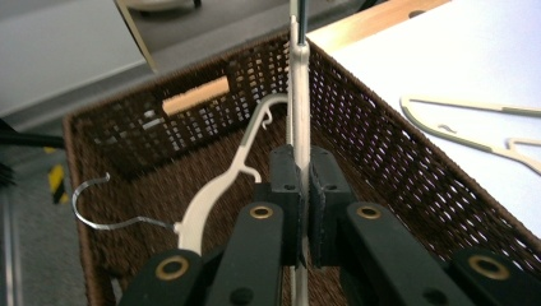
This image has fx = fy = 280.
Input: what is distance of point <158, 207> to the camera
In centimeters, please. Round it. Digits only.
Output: 33
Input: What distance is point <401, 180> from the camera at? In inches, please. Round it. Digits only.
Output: 11
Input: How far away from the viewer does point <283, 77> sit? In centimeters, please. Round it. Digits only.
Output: 36
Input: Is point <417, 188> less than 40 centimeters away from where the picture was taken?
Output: yep
